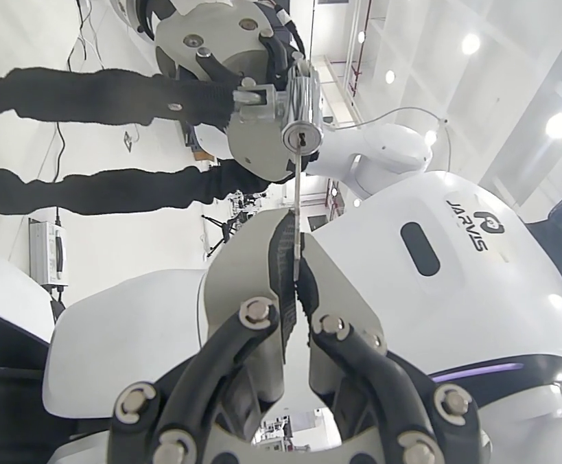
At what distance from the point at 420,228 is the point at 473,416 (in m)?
0.313

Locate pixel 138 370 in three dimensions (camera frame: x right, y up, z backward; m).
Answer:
(-0.157, -0.153, -0.364)

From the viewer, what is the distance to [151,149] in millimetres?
2892

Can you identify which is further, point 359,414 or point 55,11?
point 55,11

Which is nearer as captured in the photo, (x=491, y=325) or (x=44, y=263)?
(x=491, y=325)

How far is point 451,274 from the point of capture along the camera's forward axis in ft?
1.041

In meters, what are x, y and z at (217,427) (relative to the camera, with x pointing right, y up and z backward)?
(-0.013, -0.039, -0.065)

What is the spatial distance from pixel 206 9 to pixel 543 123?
4.682 m

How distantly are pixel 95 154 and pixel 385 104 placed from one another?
5.733 metres

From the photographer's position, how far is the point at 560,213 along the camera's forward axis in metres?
0.420

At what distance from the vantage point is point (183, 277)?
1.420 feet

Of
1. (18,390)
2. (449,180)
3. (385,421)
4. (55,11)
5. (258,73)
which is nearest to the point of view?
(385,421)

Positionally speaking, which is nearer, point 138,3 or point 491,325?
point 138,3

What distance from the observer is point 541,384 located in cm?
30.7

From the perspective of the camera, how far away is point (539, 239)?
0.437m

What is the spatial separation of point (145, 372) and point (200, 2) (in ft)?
1.149

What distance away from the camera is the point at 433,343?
0.313 m

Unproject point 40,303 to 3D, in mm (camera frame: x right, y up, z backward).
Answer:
(-541, -161, -743)

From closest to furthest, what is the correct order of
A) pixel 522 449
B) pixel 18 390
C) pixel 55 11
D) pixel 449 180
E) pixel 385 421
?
1. pixel 385 421
2. pixel 522 449
3. pixel 449 180
4. pixel 55 11
5. pixel 18 390

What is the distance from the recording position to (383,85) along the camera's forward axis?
20.761 feet

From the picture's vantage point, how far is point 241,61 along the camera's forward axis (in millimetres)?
205

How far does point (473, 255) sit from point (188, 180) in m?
0.275

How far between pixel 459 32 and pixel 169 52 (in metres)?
5.510
